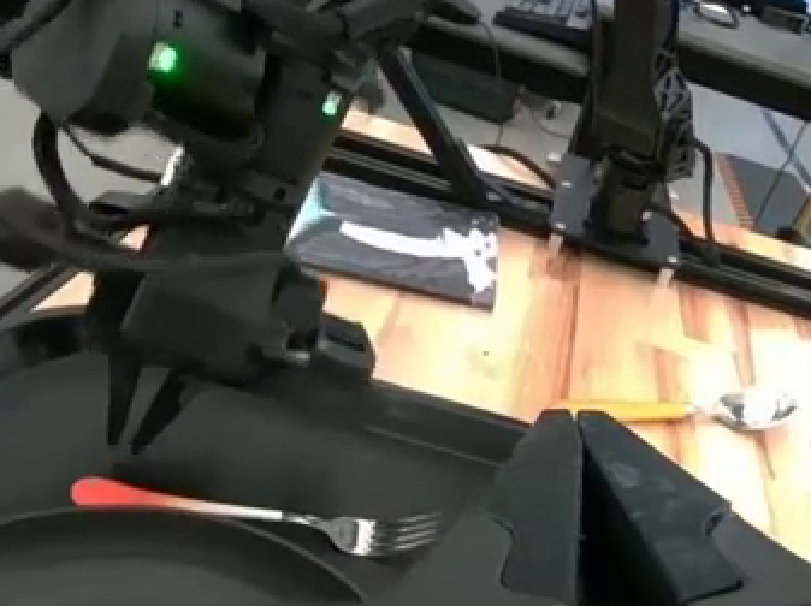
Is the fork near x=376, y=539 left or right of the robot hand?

Left.

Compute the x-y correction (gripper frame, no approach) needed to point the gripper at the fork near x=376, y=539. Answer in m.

Left 0.075 metres, then down 0.189 metres.

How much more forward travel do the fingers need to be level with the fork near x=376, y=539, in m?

0.227 metres.

